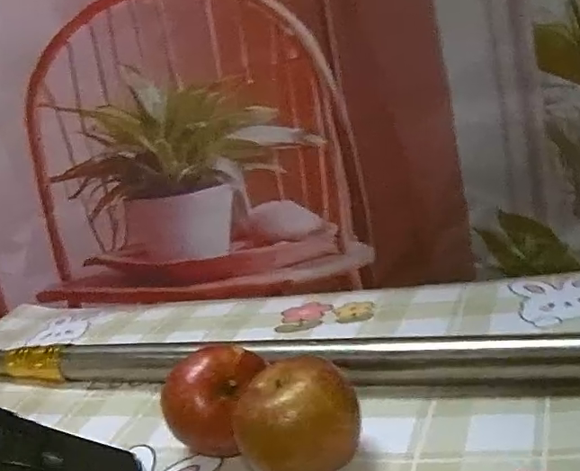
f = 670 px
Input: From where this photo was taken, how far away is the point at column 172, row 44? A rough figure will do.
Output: approximately 29 in
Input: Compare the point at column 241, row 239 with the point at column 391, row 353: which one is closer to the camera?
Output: the point at column 391, row 353
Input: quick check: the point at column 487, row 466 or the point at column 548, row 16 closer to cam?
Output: the point at column 487, row 466
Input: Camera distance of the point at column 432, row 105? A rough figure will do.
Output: approximately 27 in
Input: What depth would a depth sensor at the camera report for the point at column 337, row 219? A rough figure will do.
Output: approximately 30 in
